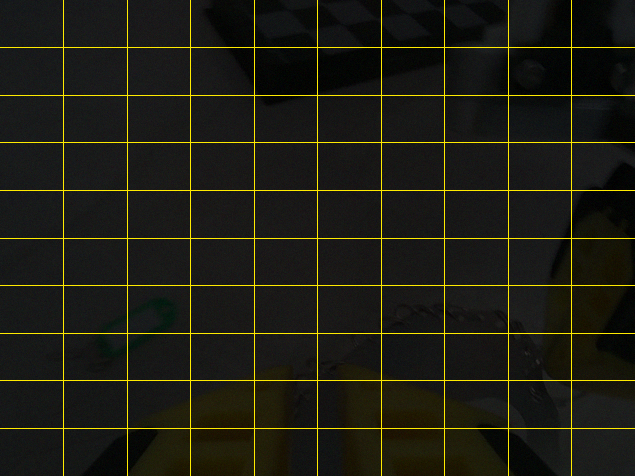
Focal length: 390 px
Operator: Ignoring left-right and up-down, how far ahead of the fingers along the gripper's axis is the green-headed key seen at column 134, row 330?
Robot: 117 mm
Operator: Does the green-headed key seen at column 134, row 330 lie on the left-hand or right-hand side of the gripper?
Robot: Left
